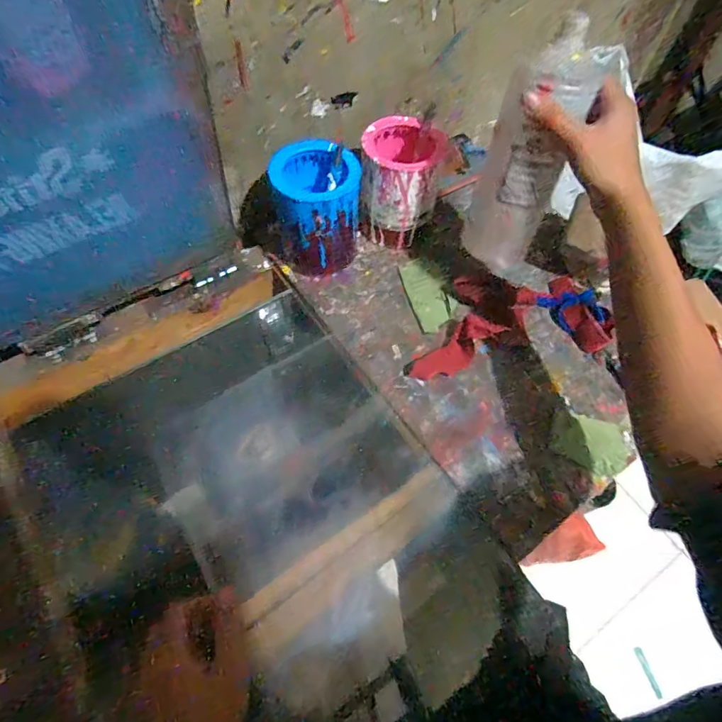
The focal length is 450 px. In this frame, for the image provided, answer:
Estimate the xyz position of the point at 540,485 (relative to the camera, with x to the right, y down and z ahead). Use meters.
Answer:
(0.200, 0.139, 0.502)

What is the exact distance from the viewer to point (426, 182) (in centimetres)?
58.3

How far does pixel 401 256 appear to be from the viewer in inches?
26.06

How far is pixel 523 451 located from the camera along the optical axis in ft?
1.701

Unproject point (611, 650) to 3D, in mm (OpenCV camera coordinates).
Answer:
(558, 643, 1001)

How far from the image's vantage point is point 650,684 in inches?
37.51

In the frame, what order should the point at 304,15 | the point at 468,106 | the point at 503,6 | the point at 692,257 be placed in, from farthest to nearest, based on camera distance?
the point at 692,257
the point at 468,106
the point at 503,6
the point at 304,15

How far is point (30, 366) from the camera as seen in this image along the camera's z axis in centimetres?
57.3

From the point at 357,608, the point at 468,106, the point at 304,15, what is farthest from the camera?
the point at 468,106

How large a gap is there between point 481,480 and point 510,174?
327mm

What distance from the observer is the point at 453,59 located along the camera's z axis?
689 millimetres

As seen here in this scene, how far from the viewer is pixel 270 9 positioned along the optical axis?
49.2cm

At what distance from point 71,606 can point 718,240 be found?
1.706m

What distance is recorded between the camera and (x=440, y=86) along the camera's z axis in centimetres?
71.1

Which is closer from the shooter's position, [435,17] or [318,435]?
[318,435]

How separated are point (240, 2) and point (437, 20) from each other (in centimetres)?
28.9

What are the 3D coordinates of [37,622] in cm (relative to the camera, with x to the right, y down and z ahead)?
(-30.3, 24.5, 42.2)

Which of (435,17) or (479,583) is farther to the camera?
(435,17)

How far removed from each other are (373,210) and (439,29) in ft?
0.893

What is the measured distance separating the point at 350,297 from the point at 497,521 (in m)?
0.336

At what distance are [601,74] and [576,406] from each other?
349 mm

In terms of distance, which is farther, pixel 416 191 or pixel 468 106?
pixel 468 106

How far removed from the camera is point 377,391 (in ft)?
1.814
